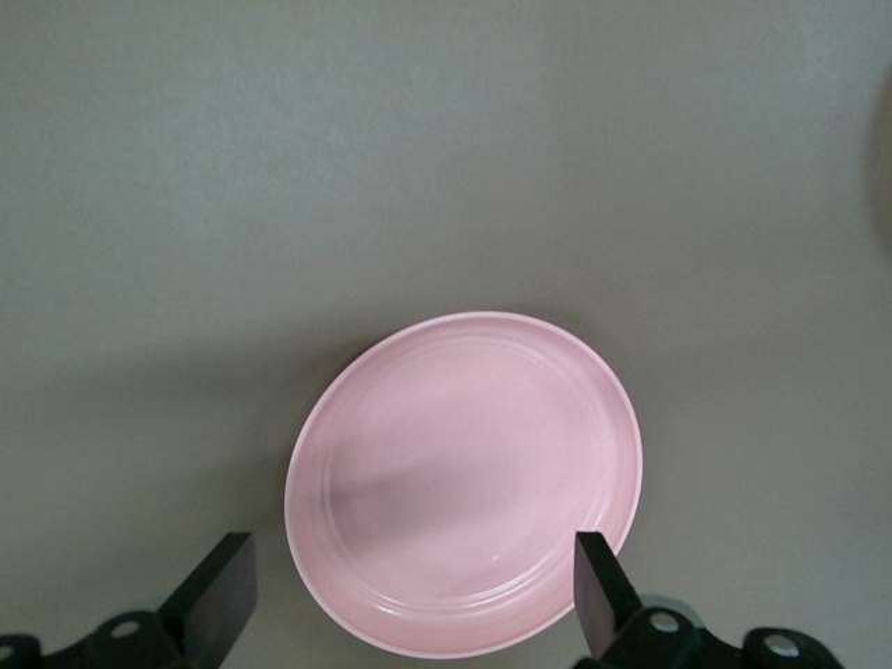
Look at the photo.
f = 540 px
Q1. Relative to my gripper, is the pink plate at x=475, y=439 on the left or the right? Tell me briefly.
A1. My answer: right.

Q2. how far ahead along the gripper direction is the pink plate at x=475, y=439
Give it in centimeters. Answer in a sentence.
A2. It's 14.3 cm.

